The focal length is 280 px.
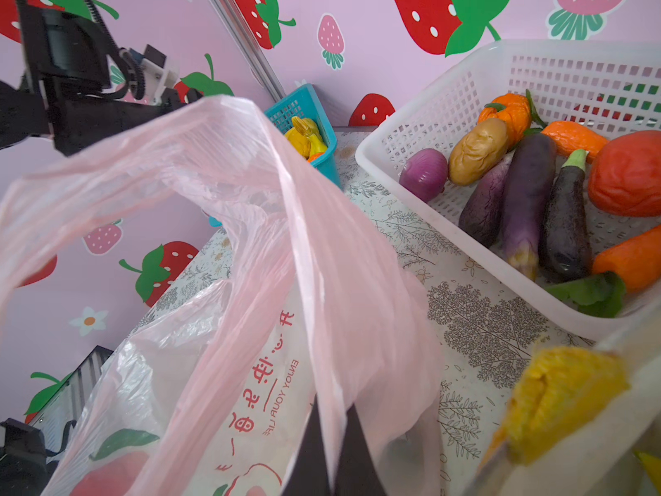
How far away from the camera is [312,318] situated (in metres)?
0.084

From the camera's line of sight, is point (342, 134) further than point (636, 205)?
Yes

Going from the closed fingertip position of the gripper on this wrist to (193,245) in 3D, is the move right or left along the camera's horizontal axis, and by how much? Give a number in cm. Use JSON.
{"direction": "left", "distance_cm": 35.7}

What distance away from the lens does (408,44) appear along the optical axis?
1.534ft

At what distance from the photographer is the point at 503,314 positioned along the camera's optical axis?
0.951 ft

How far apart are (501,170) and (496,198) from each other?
49mm

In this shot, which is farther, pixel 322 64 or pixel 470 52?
pixel 322 64

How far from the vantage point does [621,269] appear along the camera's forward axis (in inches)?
9.00

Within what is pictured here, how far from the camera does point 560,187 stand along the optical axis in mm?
295

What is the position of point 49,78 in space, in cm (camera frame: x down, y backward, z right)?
(-16.7, -29.1, -29.4)

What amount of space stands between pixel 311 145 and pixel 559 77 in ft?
1.267

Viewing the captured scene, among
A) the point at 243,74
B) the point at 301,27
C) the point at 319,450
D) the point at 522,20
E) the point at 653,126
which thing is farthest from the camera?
the point at 243,74

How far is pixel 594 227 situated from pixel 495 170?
0.376 ft

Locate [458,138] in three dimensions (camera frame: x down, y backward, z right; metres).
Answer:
(-0.164, -0.436, 0.204)

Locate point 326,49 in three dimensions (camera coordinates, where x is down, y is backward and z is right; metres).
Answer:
(-0.391, -0.577, -0.008)

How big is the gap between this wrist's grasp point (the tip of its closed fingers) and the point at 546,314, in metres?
0.168

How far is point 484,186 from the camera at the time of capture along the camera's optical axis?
33.6cm

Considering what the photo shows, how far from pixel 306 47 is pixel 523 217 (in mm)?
562

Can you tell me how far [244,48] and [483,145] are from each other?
2.069 ft

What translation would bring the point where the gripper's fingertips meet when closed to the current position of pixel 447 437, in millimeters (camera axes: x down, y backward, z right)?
(114, -161, 107)

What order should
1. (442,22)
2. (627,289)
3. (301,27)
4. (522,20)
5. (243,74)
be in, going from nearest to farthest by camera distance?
(627,289)
(522,20)
(442,22)
(301,27)
(243,74)

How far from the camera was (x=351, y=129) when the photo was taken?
2.194 ft

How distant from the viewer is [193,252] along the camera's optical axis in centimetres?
73.6

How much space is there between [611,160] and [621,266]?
0.092 m

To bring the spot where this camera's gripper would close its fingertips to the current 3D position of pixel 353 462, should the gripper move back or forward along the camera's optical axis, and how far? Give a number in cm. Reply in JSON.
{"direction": "back", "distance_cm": 3.2}

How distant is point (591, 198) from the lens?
27.4cm
